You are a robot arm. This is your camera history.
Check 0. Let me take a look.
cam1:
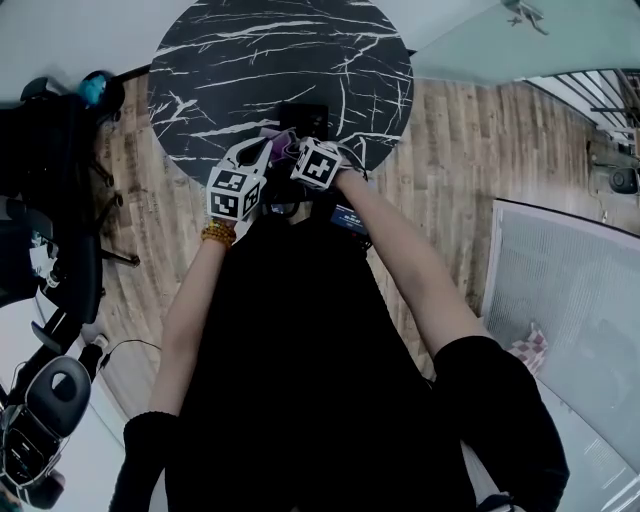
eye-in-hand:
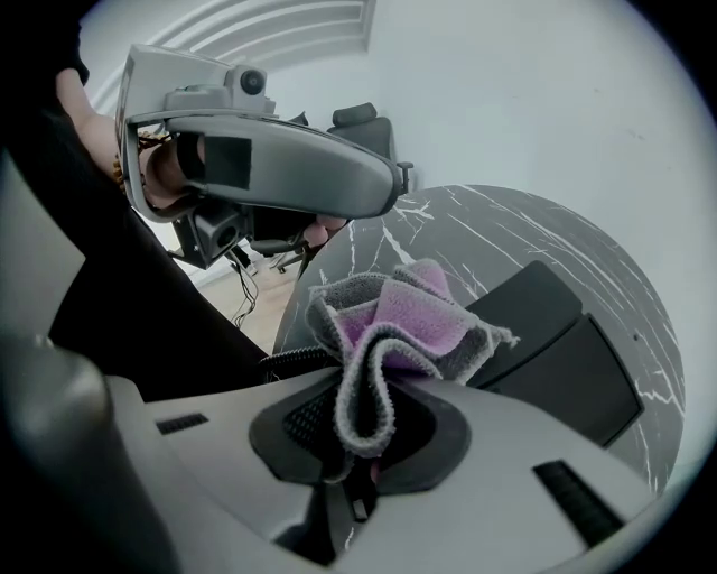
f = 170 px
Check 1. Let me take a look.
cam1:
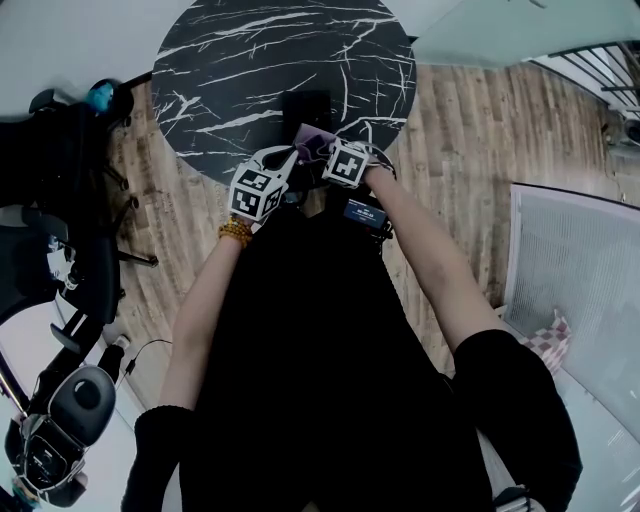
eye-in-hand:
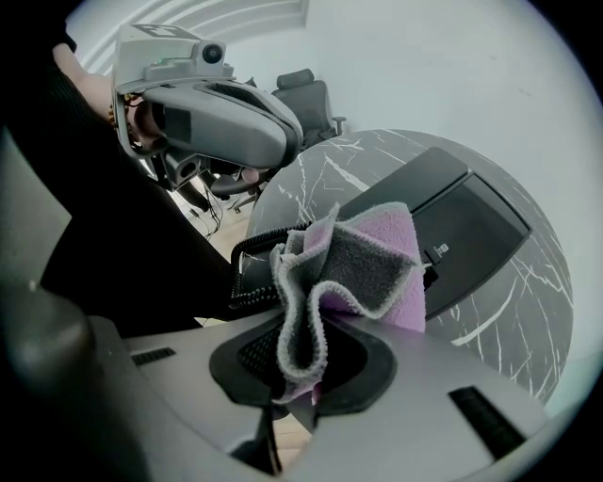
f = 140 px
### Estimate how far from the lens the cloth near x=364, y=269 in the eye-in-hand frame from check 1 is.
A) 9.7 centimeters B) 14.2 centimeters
A

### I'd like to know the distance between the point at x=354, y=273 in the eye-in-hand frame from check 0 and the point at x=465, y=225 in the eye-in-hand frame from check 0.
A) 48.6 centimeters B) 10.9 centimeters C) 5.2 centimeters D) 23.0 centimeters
D

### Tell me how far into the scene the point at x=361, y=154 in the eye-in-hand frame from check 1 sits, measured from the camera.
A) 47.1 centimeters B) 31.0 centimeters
B

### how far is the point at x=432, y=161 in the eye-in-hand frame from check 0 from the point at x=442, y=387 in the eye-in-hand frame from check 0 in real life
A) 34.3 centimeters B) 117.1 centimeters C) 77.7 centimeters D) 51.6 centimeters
B

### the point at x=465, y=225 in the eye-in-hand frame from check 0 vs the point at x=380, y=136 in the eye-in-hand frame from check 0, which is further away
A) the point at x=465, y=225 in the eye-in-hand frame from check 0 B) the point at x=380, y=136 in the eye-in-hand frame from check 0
B

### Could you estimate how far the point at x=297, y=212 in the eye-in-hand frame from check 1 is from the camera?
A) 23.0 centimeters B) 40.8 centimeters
A

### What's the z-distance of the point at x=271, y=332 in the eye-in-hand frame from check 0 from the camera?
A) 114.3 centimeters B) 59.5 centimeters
A

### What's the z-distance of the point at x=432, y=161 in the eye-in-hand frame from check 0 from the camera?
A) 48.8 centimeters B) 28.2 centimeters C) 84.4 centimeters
C

